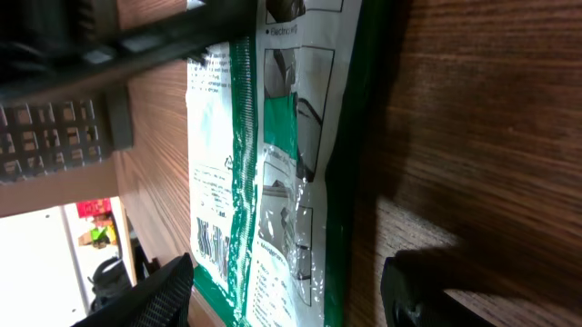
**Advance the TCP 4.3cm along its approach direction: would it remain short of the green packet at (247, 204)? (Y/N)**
Y.

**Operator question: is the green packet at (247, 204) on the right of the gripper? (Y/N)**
N.

